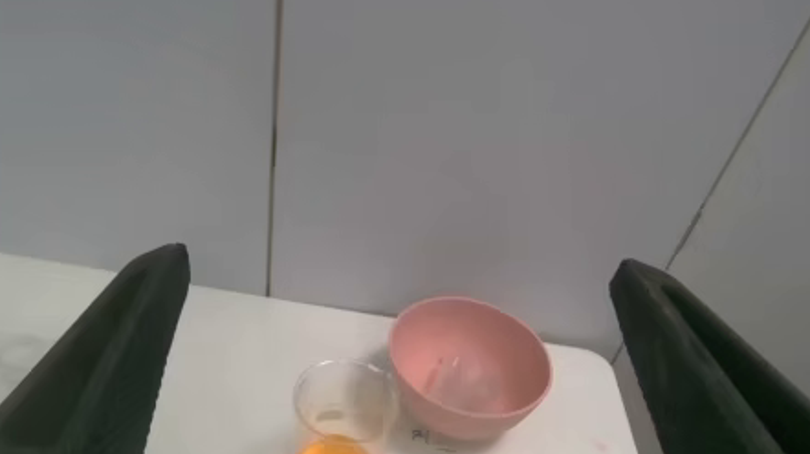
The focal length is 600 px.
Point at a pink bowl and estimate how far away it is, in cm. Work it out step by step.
Position in the image: (446, 328)
Edge pixels: (396, 367), (550, 367)
Apparent size = 550 - 396 = 154 px
Actual size ≈ 14.0 cm
Depth = focal length × actual size / apparent size = 600 × 14.0 / 154 = 54.5 cm
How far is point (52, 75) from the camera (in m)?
0.531
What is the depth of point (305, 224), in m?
0.604
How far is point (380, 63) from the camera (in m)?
0.495
